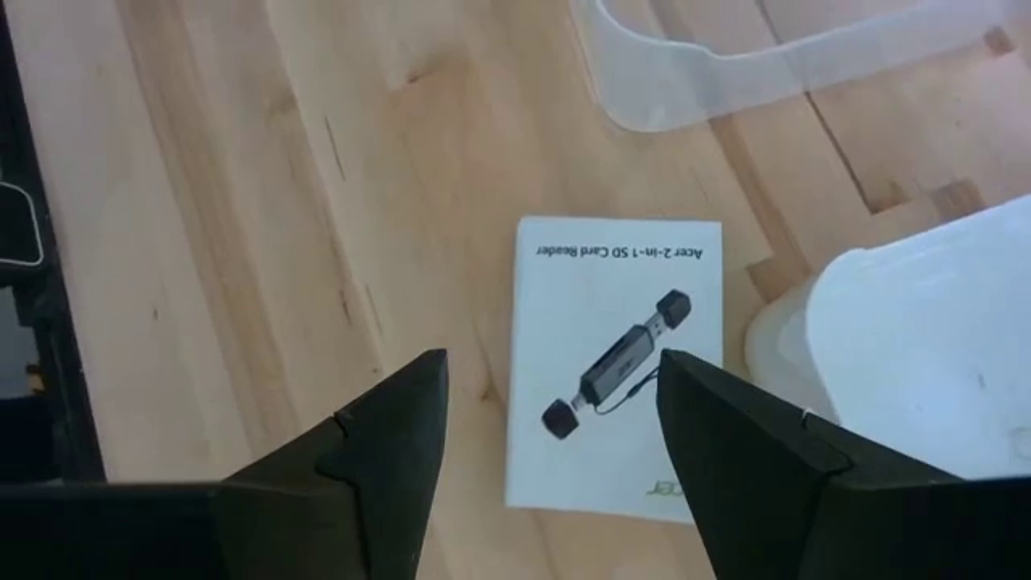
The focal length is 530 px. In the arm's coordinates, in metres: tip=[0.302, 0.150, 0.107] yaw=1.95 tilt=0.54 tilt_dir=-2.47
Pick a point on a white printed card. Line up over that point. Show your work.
White printed card: pixel (612, 363)
Spot straight below the gripper: (583, 377)
Gap right in the image ≈ 0.011 m
Gap up in the image ≈ 0.006 m
Image right, in the arm's axes = (cos(yaw), sin(yaw)) = (cos(1.95), sin(1.95)) = (-0.370, 0.929)
Image up, in the arm's axes = (-sin(yaw), cos(yaw)) = (-0.929, -0.370)
Move = gap right × image right + gap up × image up = 0.011 × (-0.370, 0.929) + 0.006 × (-0.929, -0.370) = (-0.010, 0.008) m
Goal = tip + move = (0.302, 0.150) + (-0.010, 0.008) = (0.292, 0.158) m
Length of the move = √((-0.010)² + 0.008²) = 0.013 m
Lined up before the move (within 0.02 m)? 0.013 < 0.02, so yes
